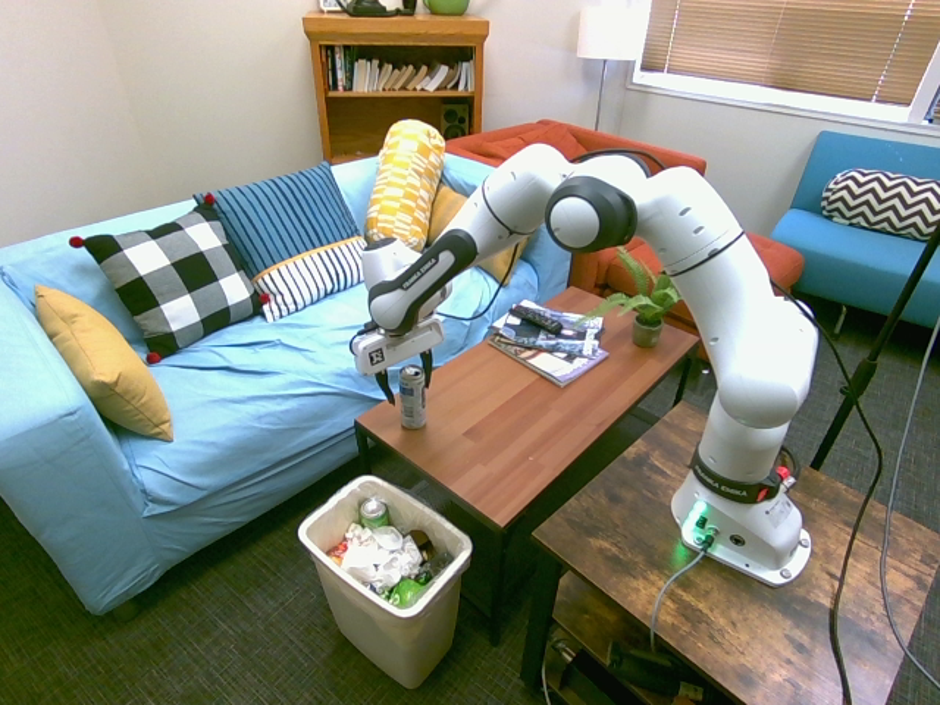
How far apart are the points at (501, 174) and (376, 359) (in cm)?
47.7
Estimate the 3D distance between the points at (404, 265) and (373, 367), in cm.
22.9
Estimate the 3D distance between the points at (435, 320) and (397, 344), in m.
0.095
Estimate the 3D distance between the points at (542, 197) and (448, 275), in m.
0.192
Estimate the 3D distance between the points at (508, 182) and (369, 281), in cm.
37.1
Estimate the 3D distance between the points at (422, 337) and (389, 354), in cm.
7.9
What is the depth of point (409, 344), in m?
1.205
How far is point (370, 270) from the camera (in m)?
1.088
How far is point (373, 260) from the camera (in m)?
1.077
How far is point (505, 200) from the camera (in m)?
0.859
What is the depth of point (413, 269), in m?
0.947
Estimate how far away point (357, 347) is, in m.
1.149
